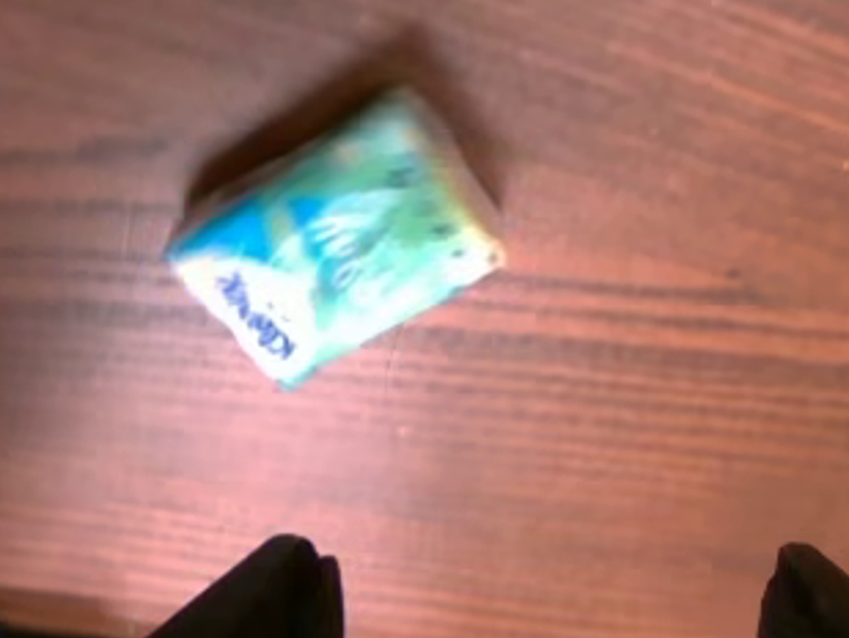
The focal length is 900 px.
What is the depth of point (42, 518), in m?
0.296
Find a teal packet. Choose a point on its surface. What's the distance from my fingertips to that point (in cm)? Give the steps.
Where the fingertips would meet: pixel (528, 590), depth ≈ 9.5 cm
Teal packet: pixel (320, 257), depth ≈ 22.4 cm
Forward = object depth - fingertip depth = 22.4 - 9.5 = 12.9 cm
Right of the fingertips ≈ -5.4 cm
Down from the fingertips ≈ -3.8 cm
Straight-line distance = √(forward² + right² + down²) = √(12.9² + (-5.4)² + (-3.8)²) = 14.5 cm
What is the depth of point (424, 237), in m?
0.226
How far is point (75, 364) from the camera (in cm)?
26.7
